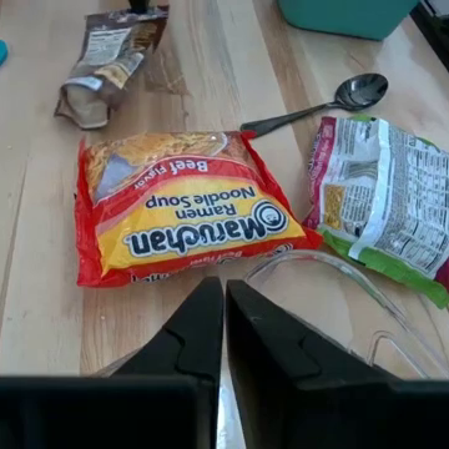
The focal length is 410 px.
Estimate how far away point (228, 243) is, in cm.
23.4
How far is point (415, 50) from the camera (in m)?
0.49
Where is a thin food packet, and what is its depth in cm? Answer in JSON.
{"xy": [382, 173], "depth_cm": 28.5}
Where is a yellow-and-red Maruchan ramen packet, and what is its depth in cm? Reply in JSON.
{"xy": [182, 206], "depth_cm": 24.0}
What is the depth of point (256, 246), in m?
0.24
